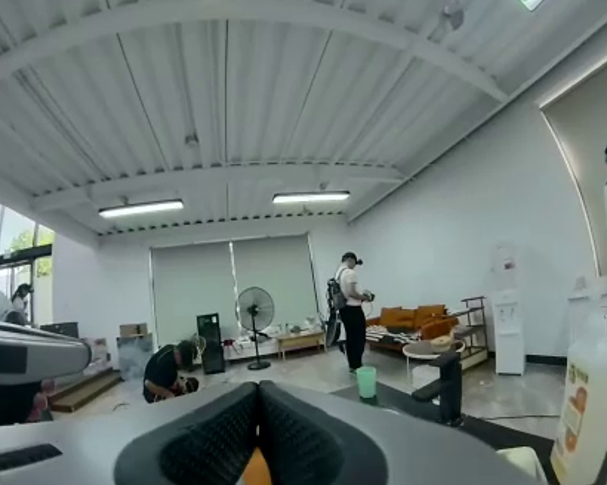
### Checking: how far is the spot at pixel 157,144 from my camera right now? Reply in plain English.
That's 2.17 m.

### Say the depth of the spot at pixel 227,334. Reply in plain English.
I'd estimate 4.33 m.

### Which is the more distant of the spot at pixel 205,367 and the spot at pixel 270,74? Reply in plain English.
The spot at pixel 205,367 is the more distant one.

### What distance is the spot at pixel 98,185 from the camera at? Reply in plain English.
2.33 m, roughly.

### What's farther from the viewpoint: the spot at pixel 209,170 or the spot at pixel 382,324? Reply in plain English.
The spot at pixel 382,324 lies farther out.

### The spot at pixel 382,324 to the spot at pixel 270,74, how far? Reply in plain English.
Estimated: 4.36 m.

